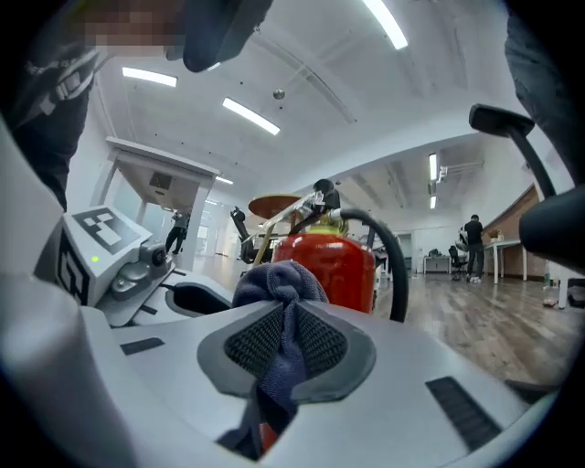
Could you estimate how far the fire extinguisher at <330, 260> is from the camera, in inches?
4.6
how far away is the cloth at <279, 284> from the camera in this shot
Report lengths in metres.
0.102
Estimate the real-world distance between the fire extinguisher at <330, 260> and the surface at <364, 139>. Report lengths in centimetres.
316.0
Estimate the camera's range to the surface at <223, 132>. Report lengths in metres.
3.277
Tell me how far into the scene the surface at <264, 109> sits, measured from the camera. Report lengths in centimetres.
256.3
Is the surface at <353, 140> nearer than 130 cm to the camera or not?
Nope.
